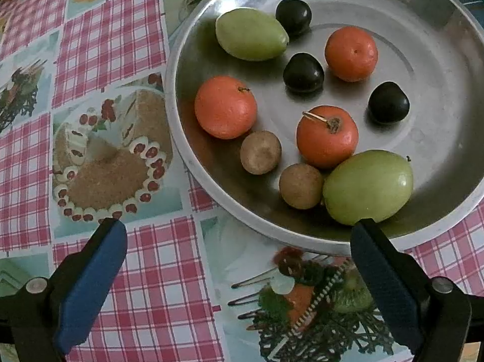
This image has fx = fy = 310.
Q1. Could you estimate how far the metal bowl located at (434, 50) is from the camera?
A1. Approx. 7.9 in

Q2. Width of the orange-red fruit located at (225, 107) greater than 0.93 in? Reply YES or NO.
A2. YES

